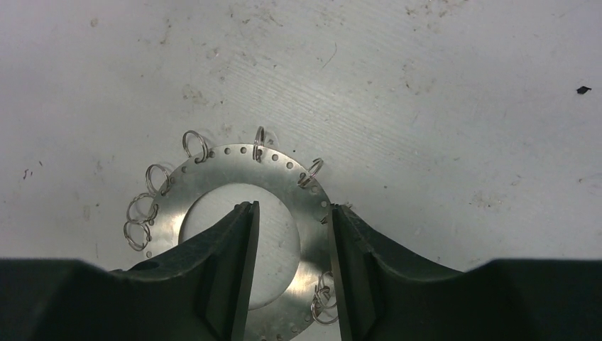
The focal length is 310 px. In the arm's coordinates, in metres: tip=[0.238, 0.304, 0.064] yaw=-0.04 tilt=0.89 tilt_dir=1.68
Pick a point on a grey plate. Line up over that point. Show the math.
Grey plate: at (277, 321)
Spot straight below the gripper: (308, 197)
Gap right in the image ≈ -0.022 m
Gap up in the image ≈ -0.085 m
Image right, in the arm's axes = (cos(yaw), sin(yaw)) = (cos(-0.04), sin(-0.04)) = (0.999, -0.040)
Image up, in the arm's axes = (-sin(yaw), cos(yaw)) = (0.040, 0.999)
Move = gap right * image right + gap up * image up = -0.022 * (0.999, -0.040) + (-0.085) * (0.040, 0.999) = (-0.025, -0.084) m
Goal = tip + move = (0.238, 0.304) + (-0.025, -0.084) = (0.213, 0.220) m
Length of the move = sqrt((-0.025)^2 + (-0.084)^2) = 0.088 m
Lined up before the move (within 0.02 m)? 0.088 >= 0.02, so no
